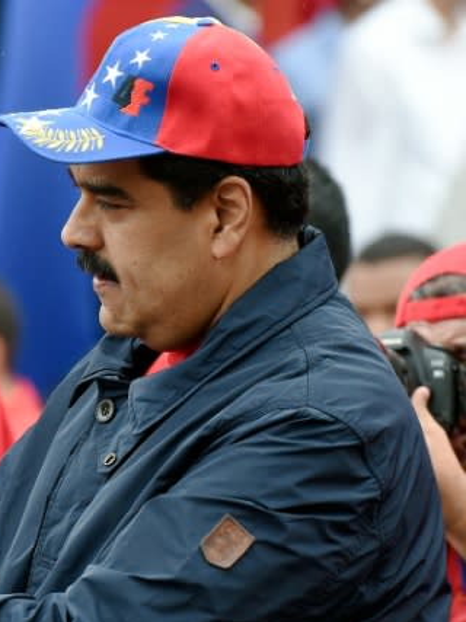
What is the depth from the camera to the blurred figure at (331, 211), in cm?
822.7
